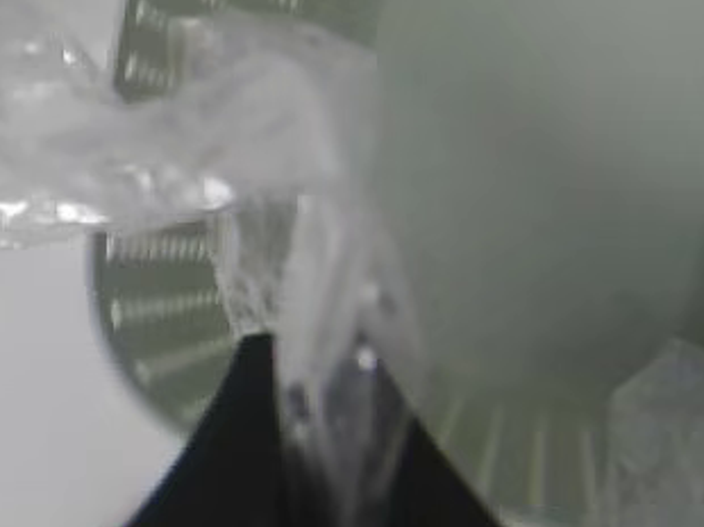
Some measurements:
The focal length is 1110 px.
What distance is there between point x=394, y=437 and point x=325, y=407, in cm?
=> 0.8
Of point x=487, y=80 and point x=394, y=437, which is a longer way from the camera?
=> point x=487, y=80
Point x=325, y=407 further away than point x=428, y=87?
=> No.
nearer the camera? point x=512, y=42 or point x=384, y=516
=> point x=384, y=516
How far does the camera sit from point x=216, y=482, in cm?
=> 9.0
distance point x=512, y=42 and point x=487, y=80
Measure in cm.
=> 1.2
